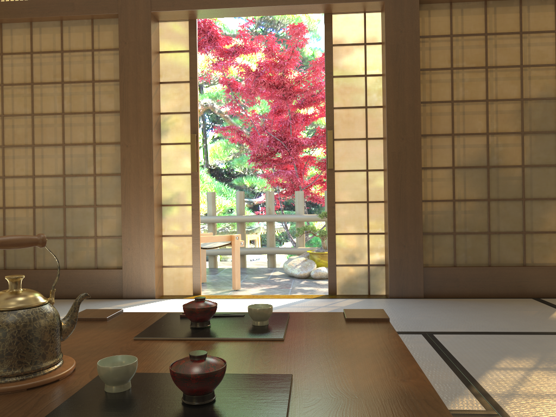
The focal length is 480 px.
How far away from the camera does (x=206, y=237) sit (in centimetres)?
452

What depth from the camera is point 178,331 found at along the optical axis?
1330 millimetres

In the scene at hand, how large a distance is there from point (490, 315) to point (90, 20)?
3.66 meters

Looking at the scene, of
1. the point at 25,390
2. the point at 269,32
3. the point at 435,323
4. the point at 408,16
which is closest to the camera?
the point at 25,390

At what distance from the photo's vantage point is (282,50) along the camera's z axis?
32.9ft

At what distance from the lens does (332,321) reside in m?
1.45

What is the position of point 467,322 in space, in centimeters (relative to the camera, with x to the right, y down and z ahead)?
(110, 66, 280)

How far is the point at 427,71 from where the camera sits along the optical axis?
3667mm

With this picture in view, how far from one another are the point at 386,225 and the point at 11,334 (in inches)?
121

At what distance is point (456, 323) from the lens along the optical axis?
2.78 meters

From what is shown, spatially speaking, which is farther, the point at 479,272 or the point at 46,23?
the point at 46,23

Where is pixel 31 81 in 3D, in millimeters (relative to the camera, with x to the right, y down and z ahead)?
(-1995, -1025, 3892)

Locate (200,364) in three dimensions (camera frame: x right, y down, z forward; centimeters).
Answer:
(-13, 27, 82)

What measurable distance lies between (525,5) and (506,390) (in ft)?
9.97

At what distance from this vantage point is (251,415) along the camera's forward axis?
2.57 feet

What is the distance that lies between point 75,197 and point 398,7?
2.91 m

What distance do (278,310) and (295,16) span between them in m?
8.29

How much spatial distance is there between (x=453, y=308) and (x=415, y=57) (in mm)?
1836

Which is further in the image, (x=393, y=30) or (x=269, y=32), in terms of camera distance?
(x=269, y=32)

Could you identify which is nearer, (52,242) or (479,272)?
(479,272)

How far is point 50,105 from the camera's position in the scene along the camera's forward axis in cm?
389

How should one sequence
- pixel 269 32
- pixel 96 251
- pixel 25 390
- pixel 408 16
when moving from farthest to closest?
1. pixel 269 32
2. pixel 96 251
3. pixel 408 16
4. pixel 25 390

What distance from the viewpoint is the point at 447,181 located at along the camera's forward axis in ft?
12.0
